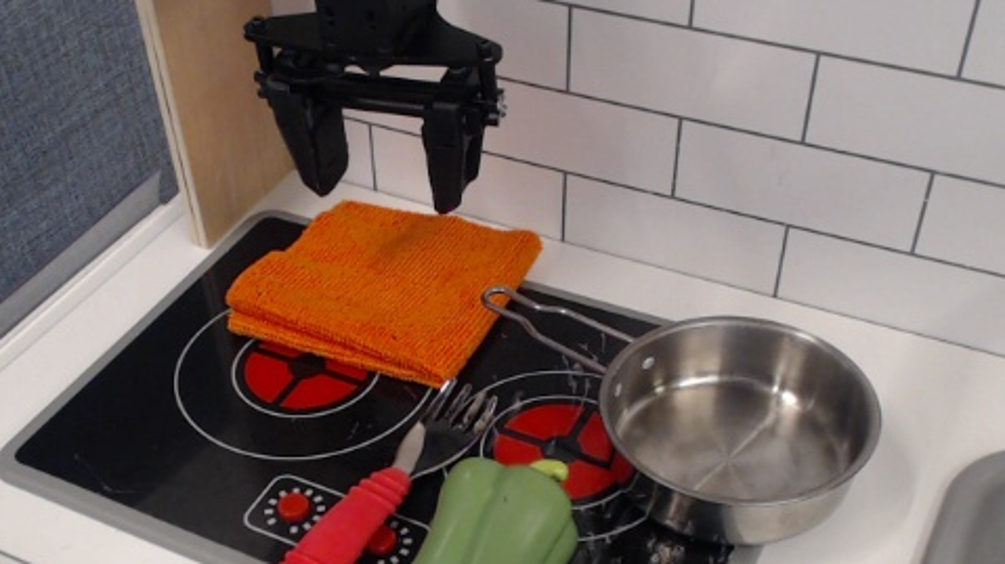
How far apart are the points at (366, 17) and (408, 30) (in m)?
0.023
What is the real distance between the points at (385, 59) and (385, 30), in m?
0.011
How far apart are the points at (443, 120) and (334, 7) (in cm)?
5.6
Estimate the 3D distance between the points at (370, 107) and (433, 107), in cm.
3.3
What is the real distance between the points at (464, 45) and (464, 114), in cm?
2.5
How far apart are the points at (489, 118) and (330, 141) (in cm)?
8.1
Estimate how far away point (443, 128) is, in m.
0.479
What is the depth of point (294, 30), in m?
0.489
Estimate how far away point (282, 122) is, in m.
0.506
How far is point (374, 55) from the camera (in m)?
0.470
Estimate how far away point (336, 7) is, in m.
0.461
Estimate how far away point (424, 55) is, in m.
0.468
